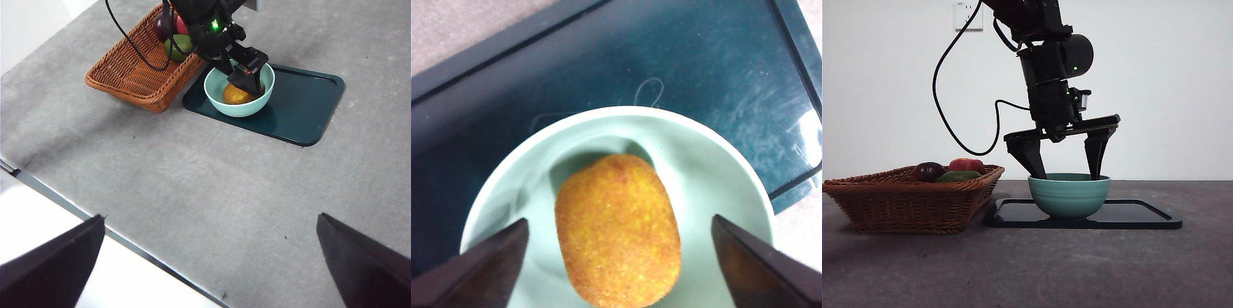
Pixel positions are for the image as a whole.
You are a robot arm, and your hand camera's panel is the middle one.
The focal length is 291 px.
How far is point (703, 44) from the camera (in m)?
0.169
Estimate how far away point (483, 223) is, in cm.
11.1
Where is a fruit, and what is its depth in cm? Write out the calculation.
Location: (618, 230)
Opposite edges: (560, 245), (676, 220)
Size in pixels = sqrt((676 - 560)**2 + (245 - 220)**2) = 119 px
True size ~ 5.3 cm
Depth = focal length * true size / size in pixels = 291 * 5.3 / 119 = 13.0 cm
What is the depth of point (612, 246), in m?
0.120
